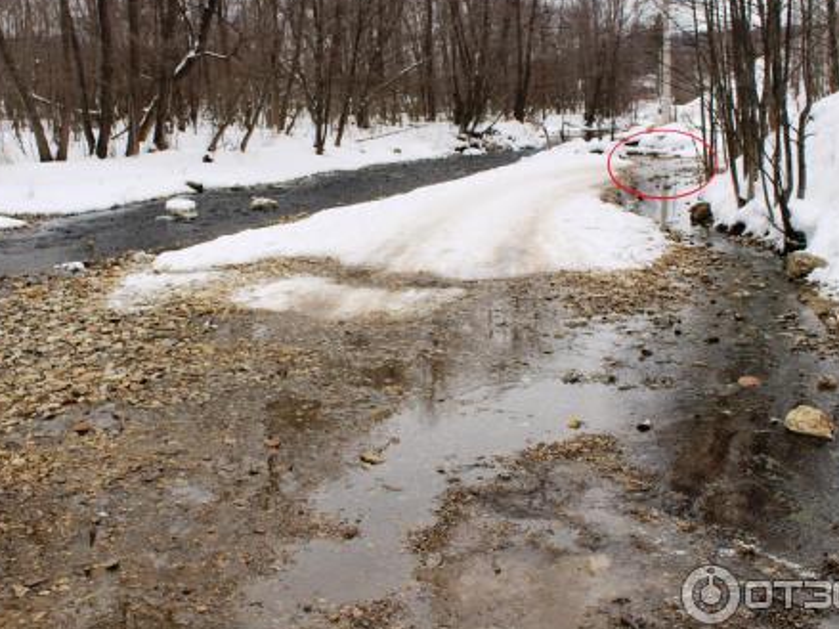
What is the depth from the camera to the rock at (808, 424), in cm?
597.7
